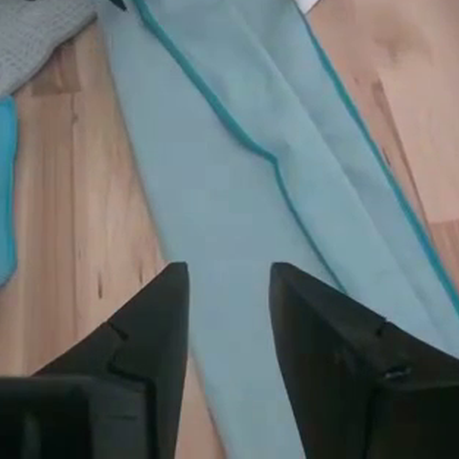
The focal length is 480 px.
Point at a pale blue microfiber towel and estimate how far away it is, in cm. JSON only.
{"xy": [272, 186], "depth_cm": 32.0}
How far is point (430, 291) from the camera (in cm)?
28.3
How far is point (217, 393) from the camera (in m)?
0.271
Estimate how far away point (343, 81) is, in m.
0.349
